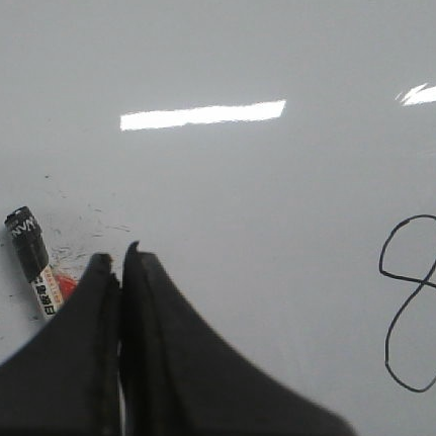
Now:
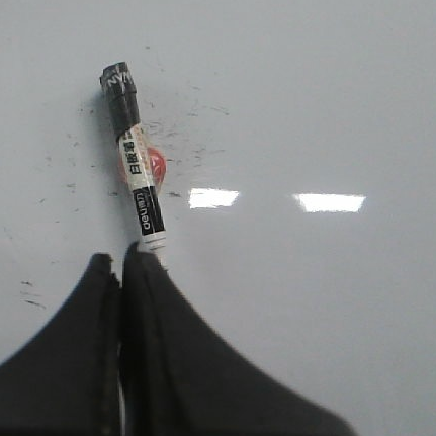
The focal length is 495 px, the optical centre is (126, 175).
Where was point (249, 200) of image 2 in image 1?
hidden
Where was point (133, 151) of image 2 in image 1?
[45, 294]
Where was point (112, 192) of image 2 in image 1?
[33, 317]
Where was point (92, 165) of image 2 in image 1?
[10, 295]
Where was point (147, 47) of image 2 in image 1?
[46, 176]
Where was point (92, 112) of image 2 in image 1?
[2, 246]
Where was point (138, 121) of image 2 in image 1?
[47, 262]
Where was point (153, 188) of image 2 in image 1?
hidden
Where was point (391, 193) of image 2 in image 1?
[273, 282]
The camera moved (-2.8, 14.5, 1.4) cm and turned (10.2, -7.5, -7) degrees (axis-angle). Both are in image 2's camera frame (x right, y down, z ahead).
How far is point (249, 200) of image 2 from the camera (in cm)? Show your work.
In image 1: hidden, so can't triangulate
Depth by eye ≈ 32.0 cm
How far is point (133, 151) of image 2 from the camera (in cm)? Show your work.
In image 1: (45, 294)
Lens distortion: small
With the camera's turn undone = (45, 294) rotated by (-10.2, 7.5, 7) degrees = (88, 382)
Shift in y = 382 − 151 = 231 px
Pixels from centre = 382 − 175 = 207 px
Depth = (focal length × move down − pixels from centre × move ahead) / shift = (495 × 14.5 − 207 × 1.4) / 231 = (7177.5 − 289.8) / 231 = 6887.7 / 231 = 29.8 cm
